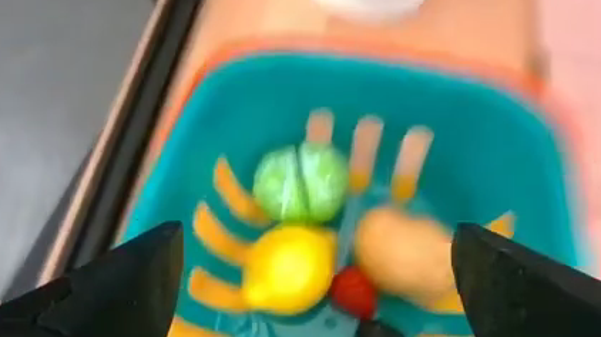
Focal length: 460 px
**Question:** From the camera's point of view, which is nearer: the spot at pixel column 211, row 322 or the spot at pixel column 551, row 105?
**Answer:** Looks like the spot at pixel column 211, row 322.

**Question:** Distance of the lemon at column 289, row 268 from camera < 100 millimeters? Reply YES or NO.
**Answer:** NO

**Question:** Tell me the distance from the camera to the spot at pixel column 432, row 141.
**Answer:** Looks like 246 millimeters.

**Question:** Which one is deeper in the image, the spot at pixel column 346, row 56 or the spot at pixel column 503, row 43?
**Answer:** The spot at pixel column 503, row 43, it's more distant.

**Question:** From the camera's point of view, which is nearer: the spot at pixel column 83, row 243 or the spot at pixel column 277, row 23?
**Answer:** Pretty sure it's the spot at pixel column 83, row 243.

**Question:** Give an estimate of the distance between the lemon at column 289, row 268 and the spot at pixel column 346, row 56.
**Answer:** roughly 102 millimeters

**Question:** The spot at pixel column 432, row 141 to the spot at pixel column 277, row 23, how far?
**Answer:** Roughly 161 millimeters in a straight line.

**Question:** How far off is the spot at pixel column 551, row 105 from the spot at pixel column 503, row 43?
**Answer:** Roughly 58 millimeters.

